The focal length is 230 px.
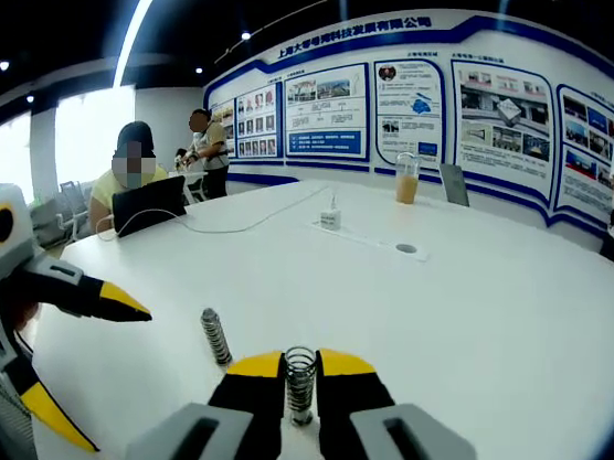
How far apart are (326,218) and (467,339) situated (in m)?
0.352

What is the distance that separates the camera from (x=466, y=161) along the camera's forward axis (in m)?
1.553

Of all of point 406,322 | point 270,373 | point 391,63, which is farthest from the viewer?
point 391,63

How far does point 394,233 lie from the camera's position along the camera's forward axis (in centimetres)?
47.7

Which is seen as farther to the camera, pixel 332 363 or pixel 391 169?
pixel 391 169

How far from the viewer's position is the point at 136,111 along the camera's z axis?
304.2cm

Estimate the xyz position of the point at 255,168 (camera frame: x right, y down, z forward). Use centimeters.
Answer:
(-78.5, -95.9, 343.6)

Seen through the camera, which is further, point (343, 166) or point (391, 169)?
point (343, 166)

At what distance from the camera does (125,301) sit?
13.0 cm

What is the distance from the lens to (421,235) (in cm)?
46.7

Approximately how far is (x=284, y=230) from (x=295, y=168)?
252.9 centimetres

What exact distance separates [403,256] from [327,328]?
21.8 centimetres

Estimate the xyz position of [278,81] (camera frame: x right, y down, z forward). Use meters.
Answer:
(-0.361, -1.993, 2.621)

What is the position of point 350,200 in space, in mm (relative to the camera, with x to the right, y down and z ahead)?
(146, -101, 766)

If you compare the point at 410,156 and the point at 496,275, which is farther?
the point at 410,156

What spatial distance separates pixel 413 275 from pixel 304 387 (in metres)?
0.266

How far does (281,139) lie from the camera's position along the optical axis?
2.906 m

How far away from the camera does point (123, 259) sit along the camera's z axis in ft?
1.142

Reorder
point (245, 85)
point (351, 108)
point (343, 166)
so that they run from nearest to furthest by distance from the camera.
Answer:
point (351, 108)
point (343, 166)
point (245, 85)

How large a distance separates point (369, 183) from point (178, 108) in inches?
158.04

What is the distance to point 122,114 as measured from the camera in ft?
9.189

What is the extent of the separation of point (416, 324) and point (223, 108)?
439.0 cm

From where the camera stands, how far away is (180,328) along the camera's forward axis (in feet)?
0.677
